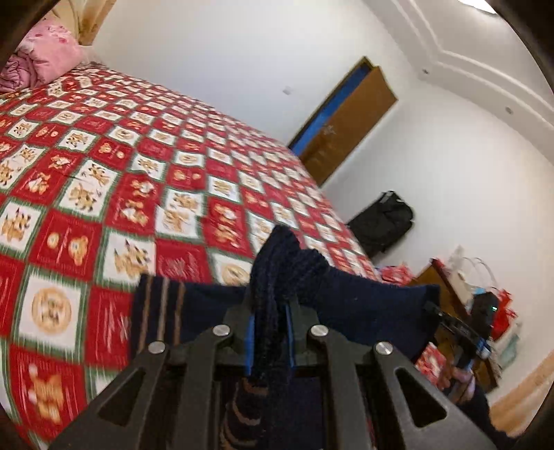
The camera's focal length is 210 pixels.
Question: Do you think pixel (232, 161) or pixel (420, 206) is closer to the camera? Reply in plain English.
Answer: Between pixel (232, 161) and pixel (420, 206), the lens is nearest to pixel (232, 161).

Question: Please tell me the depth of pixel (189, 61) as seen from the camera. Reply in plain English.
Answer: From where the picture was taken, pixel (189, 61) is about 4.5 ft away.

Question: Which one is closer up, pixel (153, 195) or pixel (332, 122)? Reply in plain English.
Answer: Looking at pixel (153, 195) and pixel (332, 122), what sits nearer the lens is pixel (153, 195).

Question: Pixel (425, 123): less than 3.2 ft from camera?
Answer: No.

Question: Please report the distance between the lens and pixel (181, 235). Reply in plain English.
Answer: From the lens, pixel (181, 235) is about 1.1 ft away.

